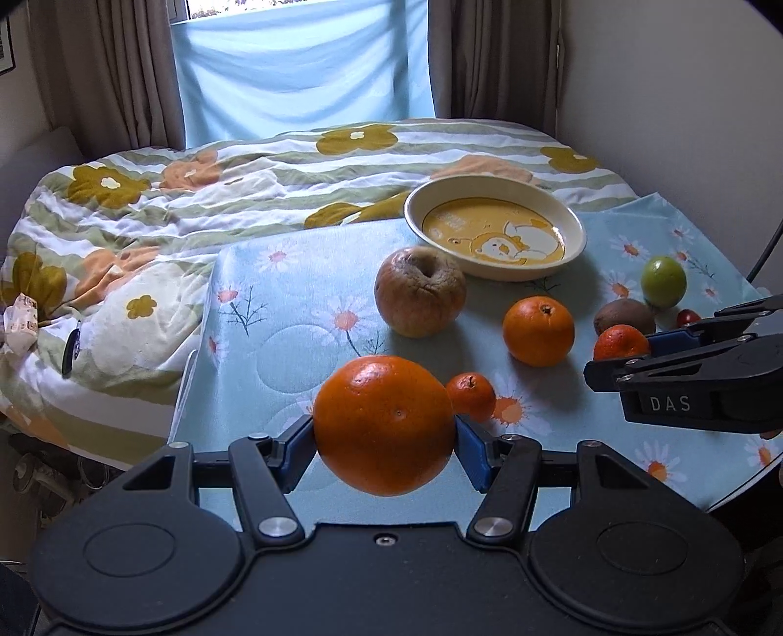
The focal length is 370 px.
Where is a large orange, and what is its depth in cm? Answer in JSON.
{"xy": [384, 429], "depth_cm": 12.4}
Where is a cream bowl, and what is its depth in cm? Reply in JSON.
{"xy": [436, 193], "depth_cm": 41.7}
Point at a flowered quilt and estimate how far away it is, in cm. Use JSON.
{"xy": [115, 241], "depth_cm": 78.4}
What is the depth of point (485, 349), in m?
0.288
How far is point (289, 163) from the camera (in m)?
0.985
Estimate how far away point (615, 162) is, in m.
1.021
